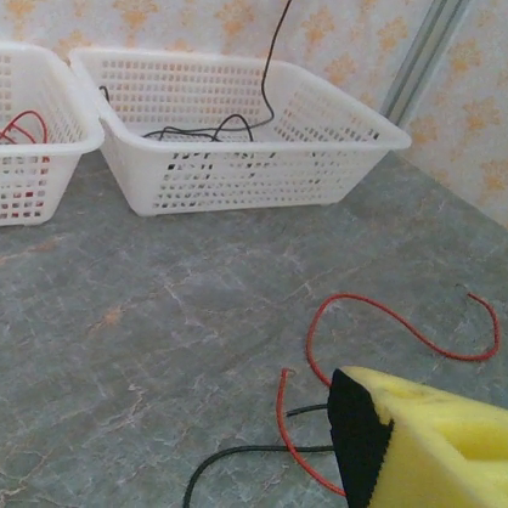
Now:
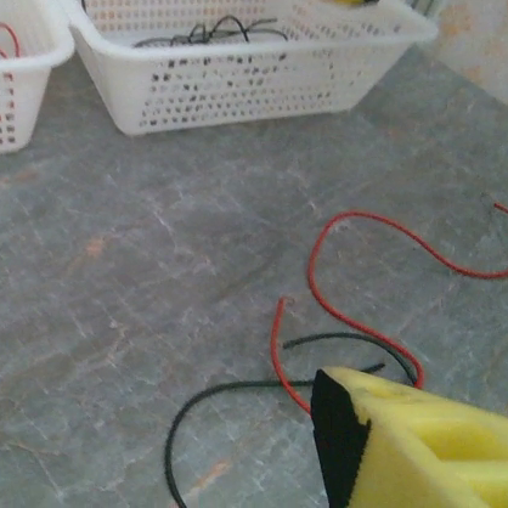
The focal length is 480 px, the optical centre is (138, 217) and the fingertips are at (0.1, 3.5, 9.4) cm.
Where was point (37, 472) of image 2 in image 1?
out of view
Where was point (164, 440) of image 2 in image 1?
[182, 499]
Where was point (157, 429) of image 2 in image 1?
[174, 488]
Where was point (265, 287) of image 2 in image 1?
[268, 359]
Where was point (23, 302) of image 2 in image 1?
[48, 362]
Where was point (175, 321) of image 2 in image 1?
[188, 387]
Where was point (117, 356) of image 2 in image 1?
[135, 417]
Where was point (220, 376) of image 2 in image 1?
[231, 440]
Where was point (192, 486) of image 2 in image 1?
out of view
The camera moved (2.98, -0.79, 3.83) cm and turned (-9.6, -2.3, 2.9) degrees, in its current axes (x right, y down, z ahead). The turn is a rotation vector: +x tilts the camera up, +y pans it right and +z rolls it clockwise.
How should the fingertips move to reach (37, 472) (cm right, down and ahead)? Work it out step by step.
Same point in image 1: out of view, so can't triangulate
Depth by eye ≈ 24.3 cm
Right of the camera = (x − centre x) × depth ÷ focal length = (37 − 138) × 24.3 ÷ 480 = -5.1 cm
Down from the camera = (y − centre y) × depth ÷ focal length = (472 − 217) × 24.3 ÷ 480 = 12.9 cm
From the fingertips = (right, down, depth) − fingertips = (-5.1, 12.9, 24.3) − (0.1, 3.5, 9.4) = (-5.2, 9.4, 14.9) cm
If I closed now, would that point be between the fingertips? no
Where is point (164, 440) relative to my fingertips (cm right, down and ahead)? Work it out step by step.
Same point in image 1: (182, 499)
Lens distortion: small
Without the rotation = (182, 499) rotated by (9.6, 2.3, -2.9) degrees = (209, 398)
Disparity in x = 209 − 164 = 45 px
Pixels from centre = 209 − 138 = 71 px
Depth = (focal length × move right − pixels from centre × move ahead) ÷ disparity = (480 × 2.98 − 71 × 3.83) ÷ 45 = (1430.4 − 271.93) ÷ 45 = 1158.47 ÷ 45 = 25.7 cm
Right of the camera = (x − centre x) × depth ÷ focal length = (164 − 138) × 25.7 ÷ 480 = 1.4 cm
Down from the camera = (y − centre y) × depth ÷ focal length = (440 − 217) × 25.7 ÷ 480 = 11.9 cm
From the fingertips = (right, down, depth) − fingertips = (1.4, 11.9, 25.7) − (0.1, 3.5, 9.4) = (1.3, 8.4, 16.3) cm
If I closed now, would that point be between the fingertips? no
